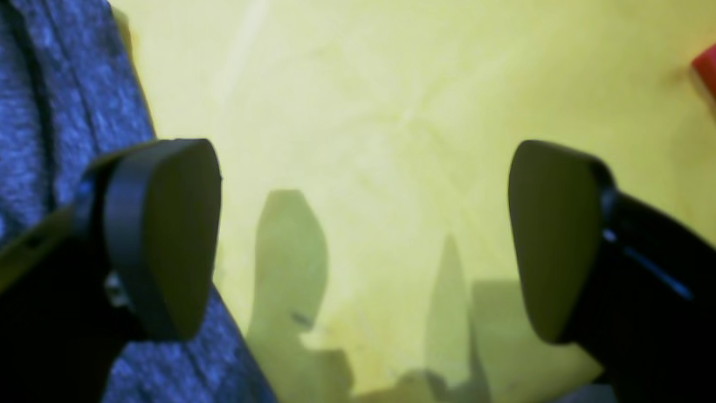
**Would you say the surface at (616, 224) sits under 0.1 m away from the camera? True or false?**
true

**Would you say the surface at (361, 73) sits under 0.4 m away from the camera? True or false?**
true

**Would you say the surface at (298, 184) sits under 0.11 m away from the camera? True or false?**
false

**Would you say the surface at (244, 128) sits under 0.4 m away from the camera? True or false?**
true

